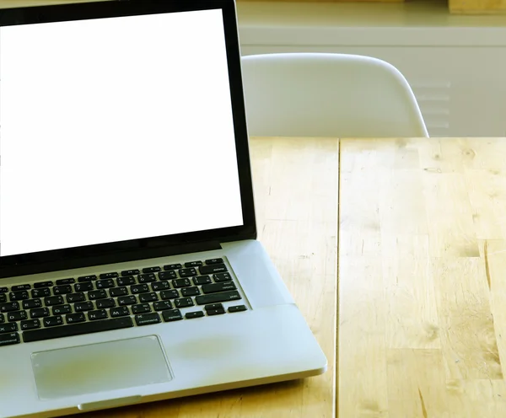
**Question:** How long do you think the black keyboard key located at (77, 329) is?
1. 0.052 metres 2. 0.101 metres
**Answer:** 2

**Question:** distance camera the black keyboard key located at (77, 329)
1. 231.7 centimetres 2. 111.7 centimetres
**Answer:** 2

